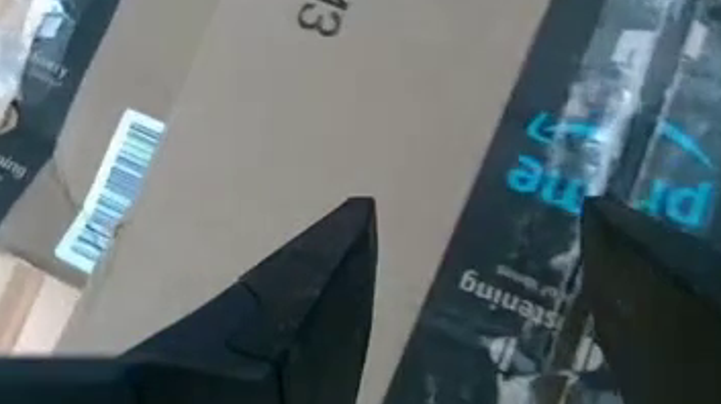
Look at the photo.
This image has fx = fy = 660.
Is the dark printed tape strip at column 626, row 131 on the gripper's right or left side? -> right
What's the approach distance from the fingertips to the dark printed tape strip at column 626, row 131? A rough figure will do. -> 8 cm
